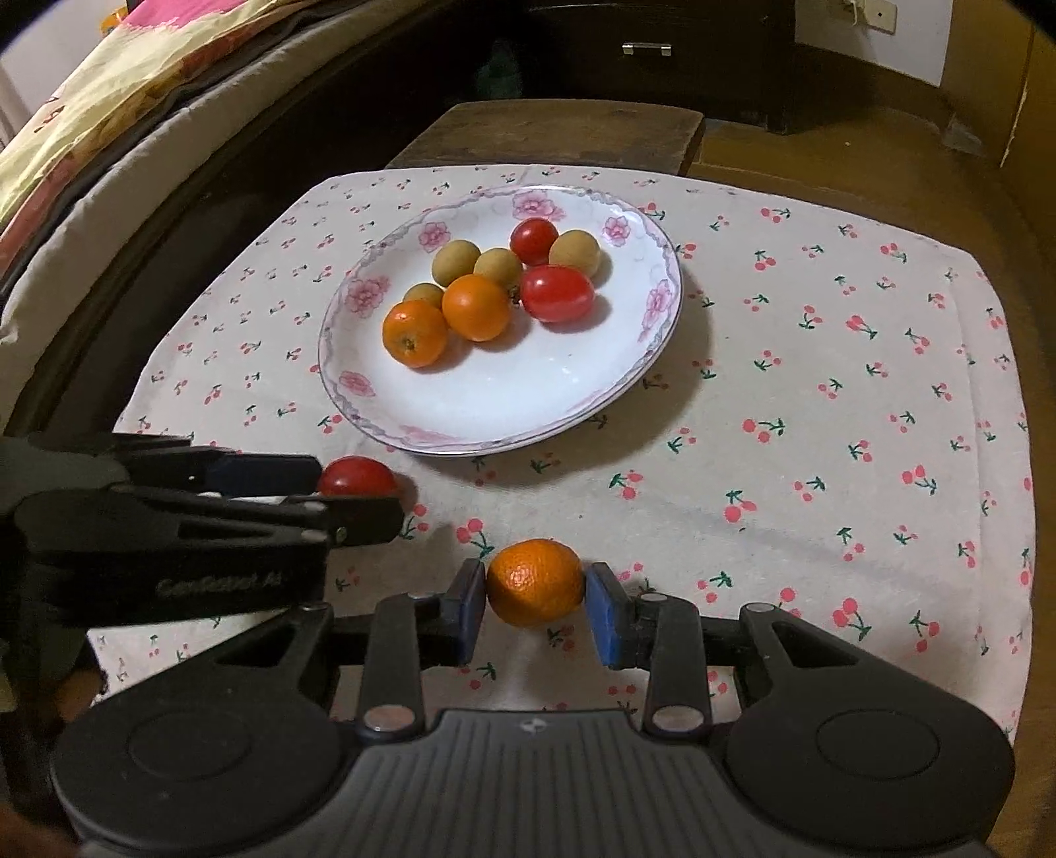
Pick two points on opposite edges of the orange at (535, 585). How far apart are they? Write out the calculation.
Actual size ≈ 2.5 cm
Edges: (524, 541), (545, 622)
Apparent size = √((545 − 524)² + (622 − 541)²) = 84 px
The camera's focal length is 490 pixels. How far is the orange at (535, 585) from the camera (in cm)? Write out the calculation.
Depth = focal length × actual size ÷ apparent size = 490 × 2.5 ÷ 84 = 14.6 cm
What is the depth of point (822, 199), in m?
0.63
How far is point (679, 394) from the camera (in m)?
0.22
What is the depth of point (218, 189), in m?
0.35
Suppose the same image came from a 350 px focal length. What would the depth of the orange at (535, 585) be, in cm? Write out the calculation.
Depth = focal length × actual size ÷ apparent size = 350 × 2.5 ÷ 84 = 10.4 cm
